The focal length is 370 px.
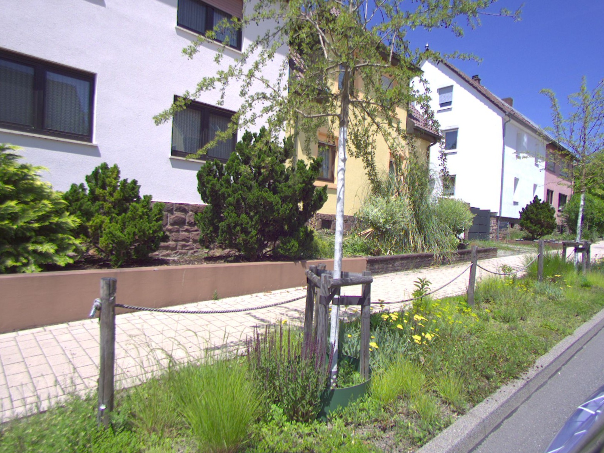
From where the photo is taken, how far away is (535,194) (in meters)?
25.9

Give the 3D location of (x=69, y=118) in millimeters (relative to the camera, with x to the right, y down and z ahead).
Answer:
(-4506, -2015, 7081)

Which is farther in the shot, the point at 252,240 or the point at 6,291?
the point at 252,240

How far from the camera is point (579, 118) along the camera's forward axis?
343 inches

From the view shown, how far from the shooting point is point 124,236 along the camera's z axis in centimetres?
535

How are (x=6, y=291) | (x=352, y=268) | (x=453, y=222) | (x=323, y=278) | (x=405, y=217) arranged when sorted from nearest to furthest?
(x=6, y=291) < (x=323, y=278) < (x=352, y=268) < (x=405, y=217) < (x=453, y=222)

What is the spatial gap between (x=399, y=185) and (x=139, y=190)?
796 centimetres

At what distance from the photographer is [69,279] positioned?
437 cm

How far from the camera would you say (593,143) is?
8.99 m

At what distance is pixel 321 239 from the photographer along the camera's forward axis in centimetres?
991

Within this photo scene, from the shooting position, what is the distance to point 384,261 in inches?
347

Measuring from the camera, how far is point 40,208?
15.2 ft

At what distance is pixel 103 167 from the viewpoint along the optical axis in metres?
7.13

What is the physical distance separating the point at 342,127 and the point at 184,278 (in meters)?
3.43

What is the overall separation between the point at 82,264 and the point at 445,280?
281 inches

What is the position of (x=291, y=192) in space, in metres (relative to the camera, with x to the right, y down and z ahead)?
(-0.18, -0.57, 6.50)

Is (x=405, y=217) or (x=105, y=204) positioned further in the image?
(x=405, y=217)

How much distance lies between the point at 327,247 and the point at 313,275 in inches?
63.6

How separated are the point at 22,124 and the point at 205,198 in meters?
3.34

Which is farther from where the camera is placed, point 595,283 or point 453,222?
point 453,222

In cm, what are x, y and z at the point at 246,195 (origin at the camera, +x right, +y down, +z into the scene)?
(-96, -51, 643)

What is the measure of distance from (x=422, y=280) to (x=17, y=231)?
7.25 m

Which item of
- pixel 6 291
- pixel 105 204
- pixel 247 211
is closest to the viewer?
pixel 6 291
